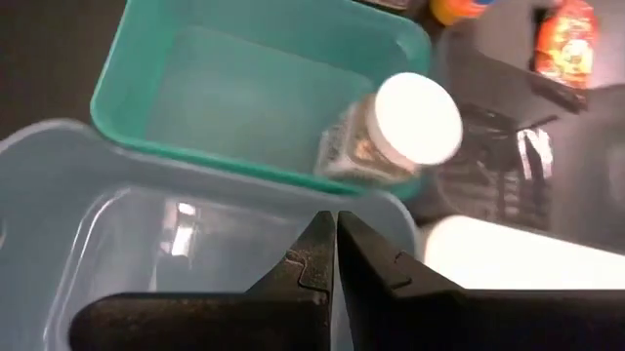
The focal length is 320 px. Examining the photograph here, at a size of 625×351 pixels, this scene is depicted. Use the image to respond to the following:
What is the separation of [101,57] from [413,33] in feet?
0.73

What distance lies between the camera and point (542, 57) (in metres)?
0.34

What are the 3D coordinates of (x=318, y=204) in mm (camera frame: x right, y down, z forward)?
(5, 20, 206)

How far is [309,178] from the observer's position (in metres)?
0.19

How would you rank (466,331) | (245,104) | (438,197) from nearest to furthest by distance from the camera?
1. (466,331)
2. (438,197)
3. (245,104)

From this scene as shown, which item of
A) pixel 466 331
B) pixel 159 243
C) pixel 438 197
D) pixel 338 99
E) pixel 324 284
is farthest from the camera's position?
pixel 338 99

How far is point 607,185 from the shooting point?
263mm

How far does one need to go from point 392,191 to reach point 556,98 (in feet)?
0.91

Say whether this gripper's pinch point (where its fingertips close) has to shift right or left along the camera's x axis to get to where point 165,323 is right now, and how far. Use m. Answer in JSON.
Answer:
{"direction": "left", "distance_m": 0.027}

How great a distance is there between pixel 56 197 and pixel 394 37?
235mm

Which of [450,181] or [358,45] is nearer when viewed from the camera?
[358,45]

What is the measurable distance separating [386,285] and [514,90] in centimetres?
34.8

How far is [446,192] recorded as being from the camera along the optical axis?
0.28 m

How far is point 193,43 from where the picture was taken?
244mm

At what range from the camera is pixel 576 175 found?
0.29 meters

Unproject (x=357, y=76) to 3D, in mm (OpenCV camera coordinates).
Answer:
(41, -85, 277)

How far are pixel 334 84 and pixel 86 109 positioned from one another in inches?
7.25

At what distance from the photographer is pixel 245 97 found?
24.6 centimetres

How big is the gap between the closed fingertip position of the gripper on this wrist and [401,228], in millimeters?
81

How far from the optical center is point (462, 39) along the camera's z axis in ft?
0.76

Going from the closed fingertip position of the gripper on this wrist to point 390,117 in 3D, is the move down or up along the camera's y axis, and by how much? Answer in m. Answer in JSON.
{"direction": "up", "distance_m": 0.045}

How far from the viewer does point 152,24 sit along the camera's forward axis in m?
0.20

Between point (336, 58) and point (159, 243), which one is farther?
point (336, 58)

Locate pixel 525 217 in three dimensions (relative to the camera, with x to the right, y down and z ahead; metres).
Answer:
(0.201, 0.042, 0.296)

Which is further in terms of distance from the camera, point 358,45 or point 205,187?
point 358,45

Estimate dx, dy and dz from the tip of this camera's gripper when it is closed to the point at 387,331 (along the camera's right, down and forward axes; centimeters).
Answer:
(0.4, 1.1, -5.0)

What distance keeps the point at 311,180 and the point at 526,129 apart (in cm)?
26.1
